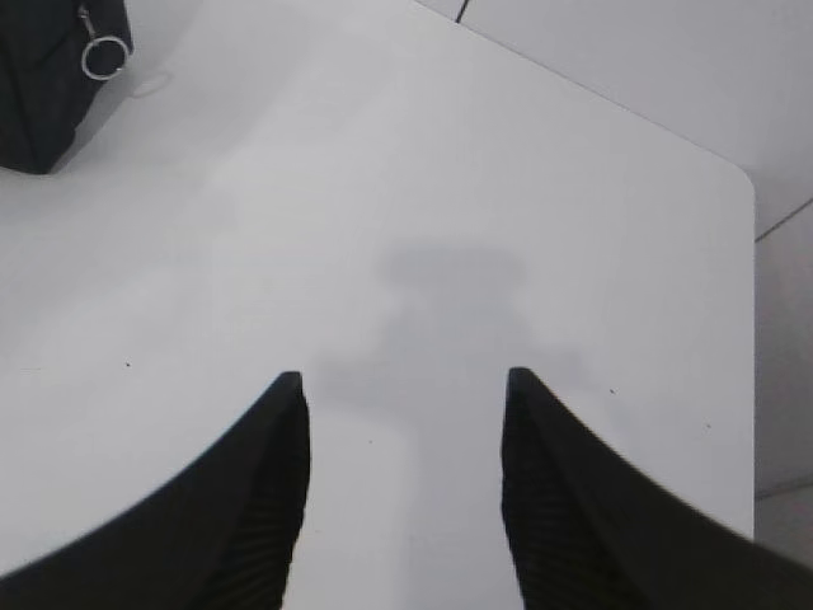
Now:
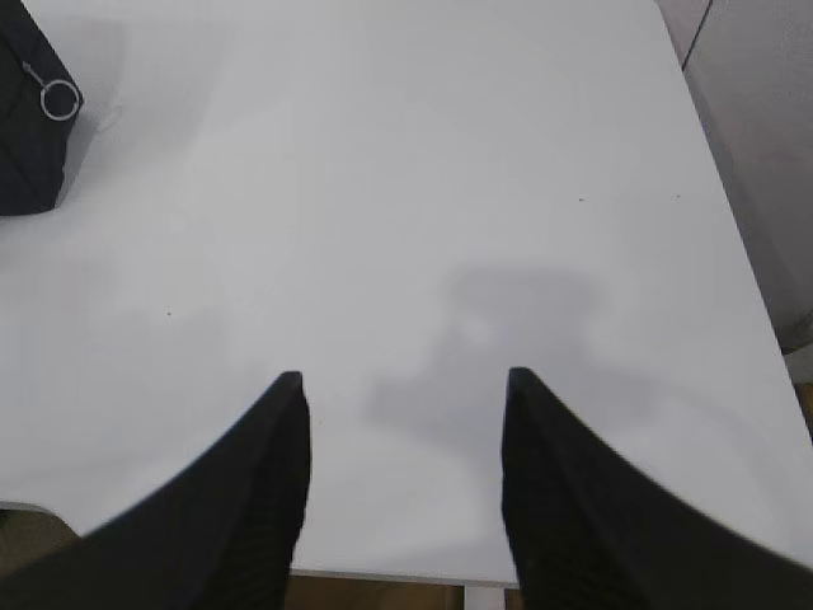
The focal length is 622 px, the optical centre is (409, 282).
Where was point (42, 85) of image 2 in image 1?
[91, 38]
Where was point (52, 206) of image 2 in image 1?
[48, 170]
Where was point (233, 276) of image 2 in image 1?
[219, 337]
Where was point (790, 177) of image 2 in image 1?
[793, 389]
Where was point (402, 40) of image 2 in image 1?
[490, 121]
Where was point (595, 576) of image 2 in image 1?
on the gripper
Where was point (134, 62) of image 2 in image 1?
[202, 27]
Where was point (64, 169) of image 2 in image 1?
[77, 129]
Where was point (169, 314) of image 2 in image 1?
[131, 358]
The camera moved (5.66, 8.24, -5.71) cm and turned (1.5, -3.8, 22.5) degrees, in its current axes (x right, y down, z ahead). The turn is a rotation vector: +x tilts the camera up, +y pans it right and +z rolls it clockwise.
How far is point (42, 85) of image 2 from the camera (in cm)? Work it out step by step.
In image 1: (91, 38)
Lens distortion: small
Corrected for the turn = (91, 38) rotated by (-1.5, 3.8, -22.5) degrees = (80, 190)
Disparity in y = 190 - 85 = 105 px
Pixels from centre = 190 - 282 = -92 px
Depth = (focal length · move down - pixels from centre · move ahead) / disparity = (622 · 8.24 - (-92) · (-5.71)) / 105 = (5125.28 - 525.32) / 105 = 4599.96 / 105 = 43.8 cm
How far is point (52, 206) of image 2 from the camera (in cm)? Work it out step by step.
In image 1: (48, 170)
Lens distortion: small
Corrected for the turn = (48, 170) rotated by (-1.5, 3.8, -22.5) degrees = (89, 323)
Disparity in y = 323 - 206 = 117 px
Pixels from centre = 323 - 282 = 41 px
Depth = (focal length · move down - pixels from centre · move ahead) / disparity = (622 · 8.24 - 41 · (-5.71)) / 117 = (5125.28 - (-234.11)) / 117 = 5359.39 / 117 = 45.8 cm
